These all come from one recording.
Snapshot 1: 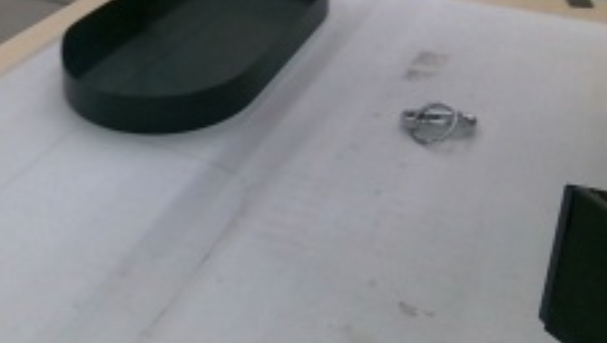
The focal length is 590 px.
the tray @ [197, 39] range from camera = 49.3 centimeters
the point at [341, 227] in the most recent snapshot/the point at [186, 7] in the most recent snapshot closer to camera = The point at [341, 227] in the most recent snapshot
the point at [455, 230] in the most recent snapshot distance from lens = 33.5 centimeters
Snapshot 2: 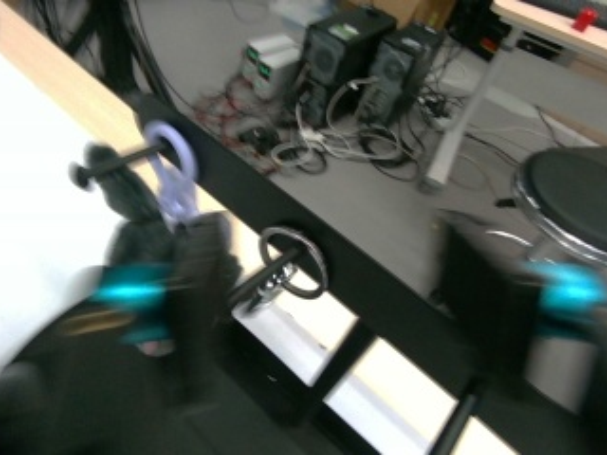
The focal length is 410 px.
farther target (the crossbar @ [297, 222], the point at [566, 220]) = The point at [566, 220]
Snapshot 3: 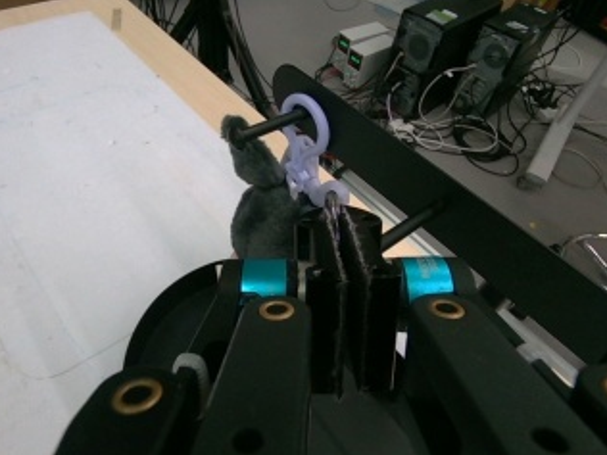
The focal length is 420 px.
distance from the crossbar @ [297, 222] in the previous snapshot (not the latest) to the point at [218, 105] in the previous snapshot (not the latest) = 157.7 centimeters
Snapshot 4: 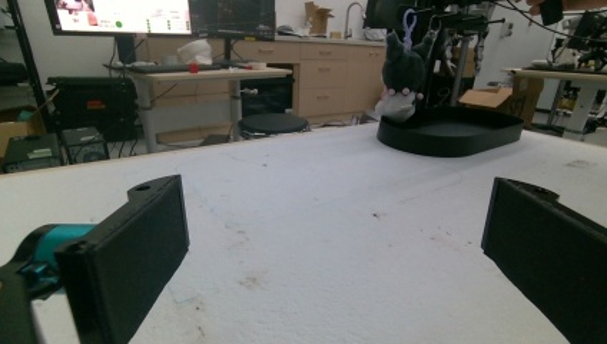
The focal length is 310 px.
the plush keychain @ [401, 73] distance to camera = 46.4 centimeters
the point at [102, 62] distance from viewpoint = 252.9 centimeters
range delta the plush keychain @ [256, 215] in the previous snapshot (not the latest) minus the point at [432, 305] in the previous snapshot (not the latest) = 14.4 centimeters
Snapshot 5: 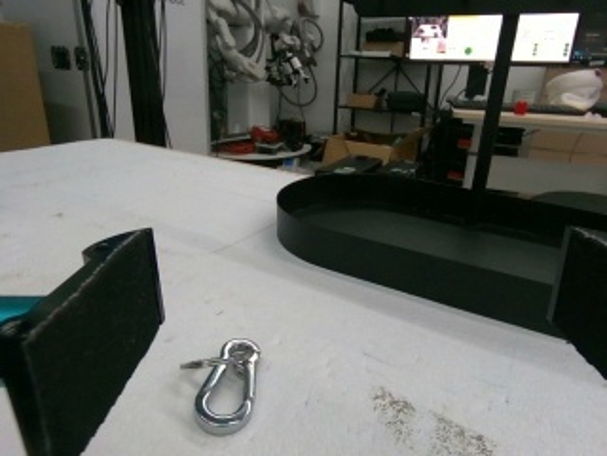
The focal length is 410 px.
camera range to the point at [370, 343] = 21.1 centimeters
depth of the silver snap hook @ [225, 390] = 17.9 centimeters
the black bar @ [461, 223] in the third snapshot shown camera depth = 14.2 centimeters
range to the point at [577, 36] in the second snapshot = 96.8 centimeters
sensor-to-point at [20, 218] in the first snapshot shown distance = 31.2 centimeters
